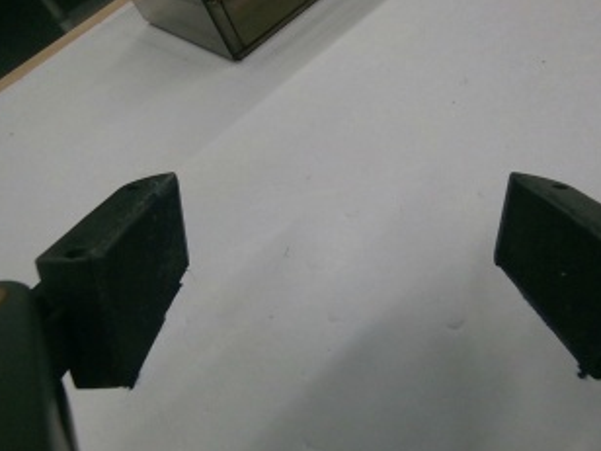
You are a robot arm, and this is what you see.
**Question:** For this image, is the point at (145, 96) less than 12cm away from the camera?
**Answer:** No.

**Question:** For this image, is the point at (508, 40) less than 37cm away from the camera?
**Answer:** Yes.

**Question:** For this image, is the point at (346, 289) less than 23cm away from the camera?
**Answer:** Yes.

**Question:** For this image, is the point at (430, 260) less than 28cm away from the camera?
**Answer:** Yes.

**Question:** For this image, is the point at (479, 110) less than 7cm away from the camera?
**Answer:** No.

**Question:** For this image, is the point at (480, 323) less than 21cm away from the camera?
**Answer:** Yes.

